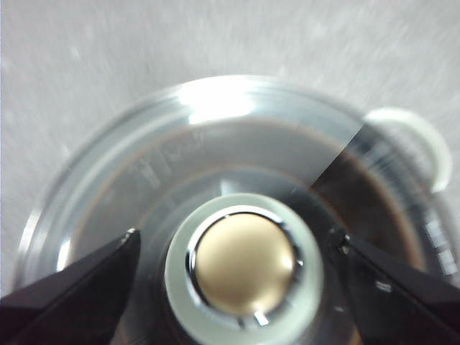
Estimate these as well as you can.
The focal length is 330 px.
I need to line up with the lid at (206, 139). How far sideways (cm)? From here, 2.1 centimetres to the left.
What lateral offset separates the handle at (440, 176) from the gripper's fingertips (cm)? Close to 13.7 centimetres to the right.
After a 20 centimetres push forward along its pointing axis, is the end effector still shy of the handle at (440, 176)? No
